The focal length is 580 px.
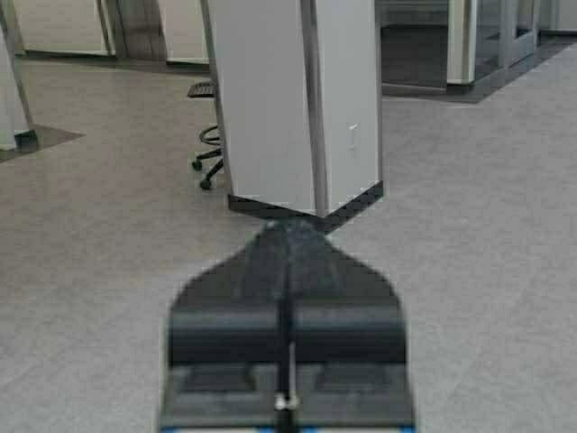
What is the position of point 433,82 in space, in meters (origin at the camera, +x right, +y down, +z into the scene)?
(1.073, -1.025, 5.035)

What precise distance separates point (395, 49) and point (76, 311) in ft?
17.17

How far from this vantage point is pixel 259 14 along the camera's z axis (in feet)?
8.08

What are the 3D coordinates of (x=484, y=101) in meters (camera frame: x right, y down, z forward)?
(1.333, -0.757, 4.419)

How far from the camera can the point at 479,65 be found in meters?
4.99

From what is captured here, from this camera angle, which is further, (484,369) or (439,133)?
(439,133)

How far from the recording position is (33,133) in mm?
4539

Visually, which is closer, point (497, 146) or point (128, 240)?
point (128, 240)

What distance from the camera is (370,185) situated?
2913 millimetres

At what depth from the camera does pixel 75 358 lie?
6.513ft

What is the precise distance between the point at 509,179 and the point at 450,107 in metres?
1.47

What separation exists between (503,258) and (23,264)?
82.49 inches

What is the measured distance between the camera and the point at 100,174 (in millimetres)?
3705

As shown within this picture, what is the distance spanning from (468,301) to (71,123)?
4022 mm

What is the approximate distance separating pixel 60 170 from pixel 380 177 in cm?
218.6

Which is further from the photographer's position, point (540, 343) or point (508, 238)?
point (508, 238)

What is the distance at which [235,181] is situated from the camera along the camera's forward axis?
2.92 metres

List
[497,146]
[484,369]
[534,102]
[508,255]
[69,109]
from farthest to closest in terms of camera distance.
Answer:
[69,109] > [534,102] > [497,146] > [508,255] > [484,369]

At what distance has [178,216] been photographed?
3.01m

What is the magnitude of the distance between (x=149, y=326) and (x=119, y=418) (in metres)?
0.45

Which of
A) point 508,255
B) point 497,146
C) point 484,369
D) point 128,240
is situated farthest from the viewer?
point 497,146

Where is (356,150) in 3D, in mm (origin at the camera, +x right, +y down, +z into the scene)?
(226, -242, 2763)

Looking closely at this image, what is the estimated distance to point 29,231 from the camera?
300.1 cm
